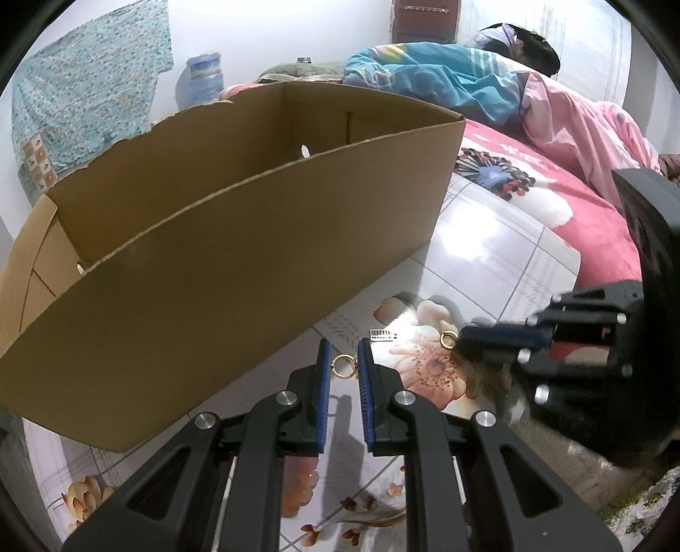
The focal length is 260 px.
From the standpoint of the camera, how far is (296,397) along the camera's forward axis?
7.9cm

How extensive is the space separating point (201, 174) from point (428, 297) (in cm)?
26.2

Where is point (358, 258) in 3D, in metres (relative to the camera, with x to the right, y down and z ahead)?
(0.011, -0.016, 0.151)

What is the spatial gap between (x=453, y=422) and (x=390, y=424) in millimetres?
22

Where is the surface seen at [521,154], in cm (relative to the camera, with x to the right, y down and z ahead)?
(33.0, -24.1, 34.7)

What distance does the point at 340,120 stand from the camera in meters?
0.215

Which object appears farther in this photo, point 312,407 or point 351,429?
point 351,429

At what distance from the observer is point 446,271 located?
0.203 m

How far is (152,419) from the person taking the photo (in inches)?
4.15

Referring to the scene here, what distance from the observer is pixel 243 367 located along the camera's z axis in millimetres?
142

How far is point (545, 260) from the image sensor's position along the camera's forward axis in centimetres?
19.3

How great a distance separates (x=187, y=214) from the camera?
6.1 centimetres

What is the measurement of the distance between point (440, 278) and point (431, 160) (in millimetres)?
97

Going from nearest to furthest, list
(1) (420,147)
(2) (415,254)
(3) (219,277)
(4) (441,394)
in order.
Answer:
(3) (219,277) < (1) (420,147) < (4) (441,394) < (2) (415,254)

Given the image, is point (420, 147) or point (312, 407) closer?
point (312, 407)

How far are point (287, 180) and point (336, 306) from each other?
0.108 m

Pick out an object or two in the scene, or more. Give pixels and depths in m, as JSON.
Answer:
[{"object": "pink floral blanket", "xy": [553, 200], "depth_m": 0.245}, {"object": "large open cardboard box", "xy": [238, 263], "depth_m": 0.089}]

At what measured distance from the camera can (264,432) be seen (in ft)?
0.209
